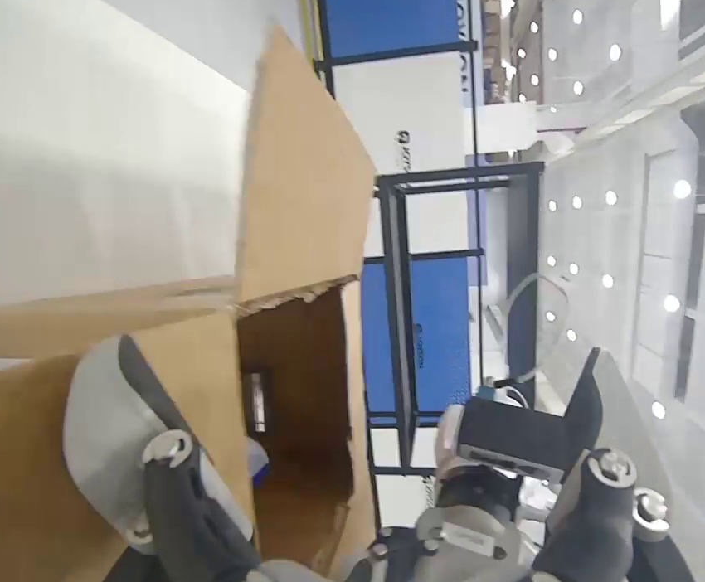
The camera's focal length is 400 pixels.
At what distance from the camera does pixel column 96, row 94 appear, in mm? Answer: 327 mm
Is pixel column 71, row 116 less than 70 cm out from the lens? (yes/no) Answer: yes
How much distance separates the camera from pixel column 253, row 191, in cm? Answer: 16.8 cm
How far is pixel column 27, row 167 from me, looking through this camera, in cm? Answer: 26.7 cm
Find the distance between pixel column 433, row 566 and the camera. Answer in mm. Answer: 224 mm
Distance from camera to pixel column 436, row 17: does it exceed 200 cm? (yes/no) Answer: yes
